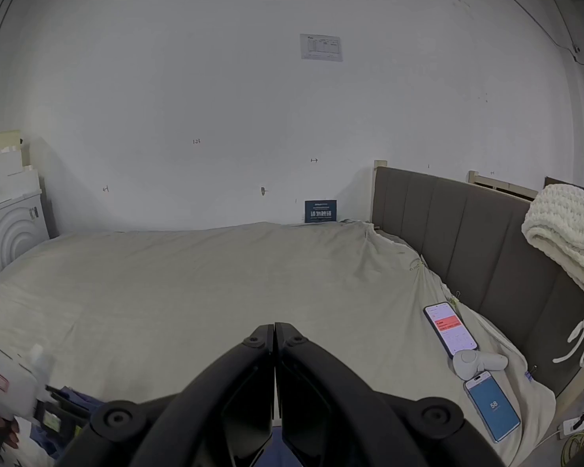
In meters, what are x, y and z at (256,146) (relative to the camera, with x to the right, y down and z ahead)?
(-0.178, -0.443, 1.075)

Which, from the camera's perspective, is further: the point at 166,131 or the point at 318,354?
the point at 166,131

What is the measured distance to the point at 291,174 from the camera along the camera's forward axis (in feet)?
3.750

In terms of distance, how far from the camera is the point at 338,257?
2.521 ft

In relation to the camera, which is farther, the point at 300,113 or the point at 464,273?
the point at 300,113

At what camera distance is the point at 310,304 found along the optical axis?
0.543m

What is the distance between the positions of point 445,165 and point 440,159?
0.055 meters

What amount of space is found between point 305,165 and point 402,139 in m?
0.601

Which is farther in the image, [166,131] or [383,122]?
[383,122]

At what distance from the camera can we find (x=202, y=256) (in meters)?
0.795

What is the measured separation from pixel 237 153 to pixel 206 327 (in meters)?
0.883

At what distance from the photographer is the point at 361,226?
3.486 feet

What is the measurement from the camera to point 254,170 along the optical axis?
1.116 metres

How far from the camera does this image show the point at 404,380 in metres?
0.322

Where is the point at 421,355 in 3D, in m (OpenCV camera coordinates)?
(0.268, 0.248, 0.368)

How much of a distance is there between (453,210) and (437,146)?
0.898m

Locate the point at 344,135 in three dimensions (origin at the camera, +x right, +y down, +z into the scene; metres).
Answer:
(0.286, -0.520, 1.100)

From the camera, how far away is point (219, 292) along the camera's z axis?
58.9 cm

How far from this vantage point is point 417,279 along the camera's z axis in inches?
23.18

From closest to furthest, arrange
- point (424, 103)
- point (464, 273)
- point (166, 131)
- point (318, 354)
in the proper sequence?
point (318, 354) < point (464, 273) < point (166, 131) < point (424, 103)

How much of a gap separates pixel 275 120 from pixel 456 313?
1094 mm

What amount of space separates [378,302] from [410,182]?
1.641 feet

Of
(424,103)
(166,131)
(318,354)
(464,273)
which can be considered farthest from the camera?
(424,103)
